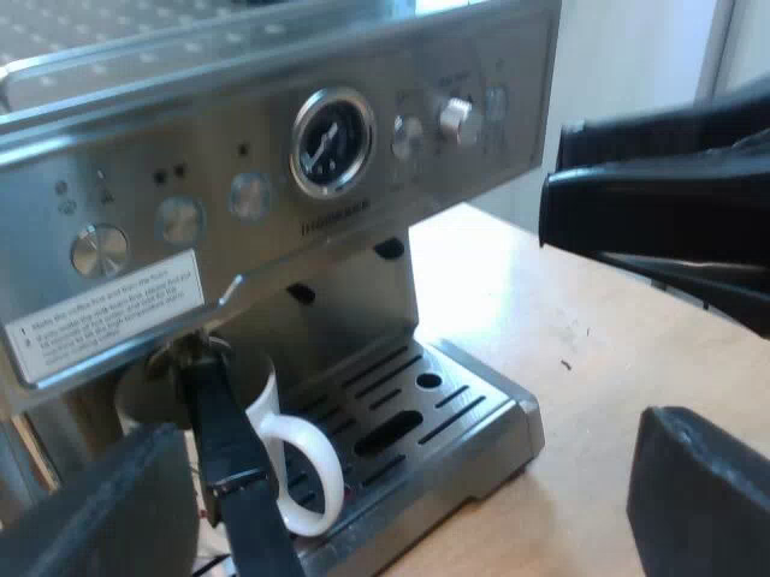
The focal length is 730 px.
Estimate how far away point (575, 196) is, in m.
0.212
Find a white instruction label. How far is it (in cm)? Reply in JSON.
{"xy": [60, 335], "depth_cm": 25.1}
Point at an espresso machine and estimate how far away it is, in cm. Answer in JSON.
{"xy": [223, 167], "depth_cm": 26.8}
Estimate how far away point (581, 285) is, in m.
0.731
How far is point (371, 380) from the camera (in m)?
0.523
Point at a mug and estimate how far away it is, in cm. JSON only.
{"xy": [148, 397], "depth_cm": 36.6}
